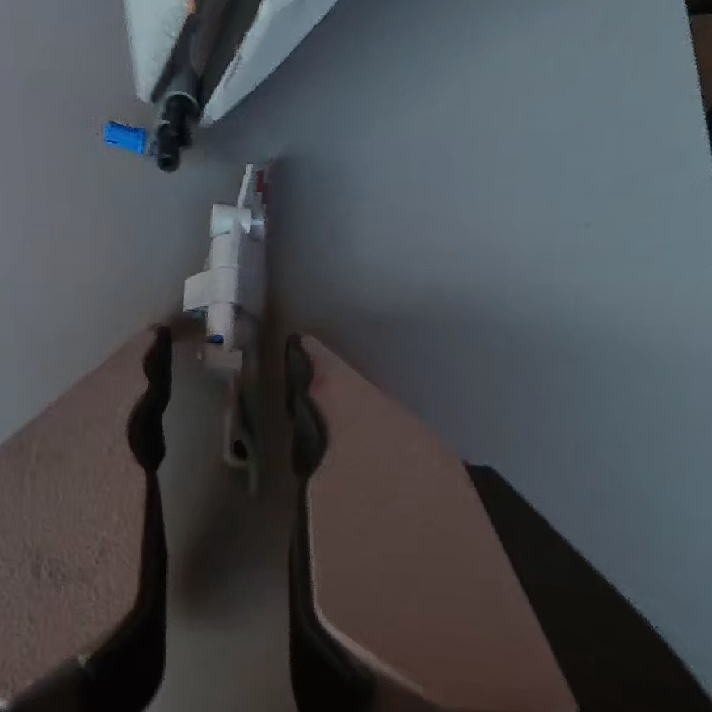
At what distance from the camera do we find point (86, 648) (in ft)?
0.204

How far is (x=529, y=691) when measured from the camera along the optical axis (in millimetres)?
68

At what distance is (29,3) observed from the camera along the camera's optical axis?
158 mm

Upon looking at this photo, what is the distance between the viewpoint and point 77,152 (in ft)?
0.502

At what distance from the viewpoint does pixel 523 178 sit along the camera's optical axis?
0.199 meters

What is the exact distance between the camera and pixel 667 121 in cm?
22.2

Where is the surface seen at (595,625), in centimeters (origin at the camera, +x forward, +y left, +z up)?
(7.6, -2.5, -3.0)

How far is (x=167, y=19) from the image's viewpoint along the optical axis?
12.2 cm

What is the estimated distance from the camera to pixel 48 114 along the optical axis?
0.501 ft

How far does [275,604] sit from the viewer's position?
14.4 cm
